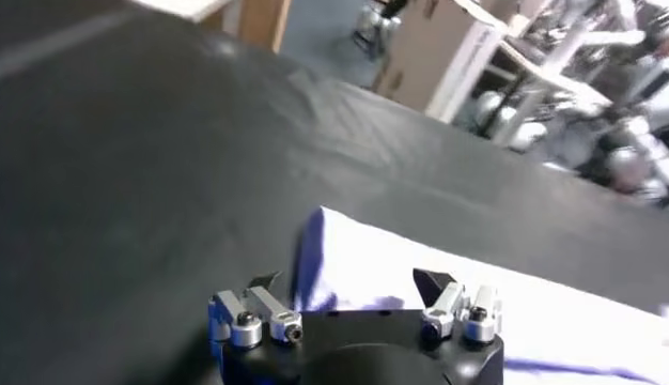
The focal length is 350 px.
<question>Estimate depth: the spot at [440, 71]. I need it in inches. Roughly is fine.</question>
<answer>46in</answer>
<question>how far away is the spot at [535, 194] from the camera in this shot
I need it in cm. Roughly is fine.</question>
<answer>50cm</answer>
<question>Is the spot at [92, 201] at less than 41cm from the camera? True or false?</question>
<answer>true</answer>
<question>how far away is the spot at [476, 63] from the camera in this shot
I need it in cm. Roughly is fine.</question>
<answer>111cm</answer>
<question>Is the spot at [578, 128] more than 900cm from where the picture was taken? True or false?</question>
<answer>false</answer>
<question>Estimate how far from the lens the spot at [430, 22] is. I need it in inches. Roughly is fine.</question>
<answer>52in</answer>
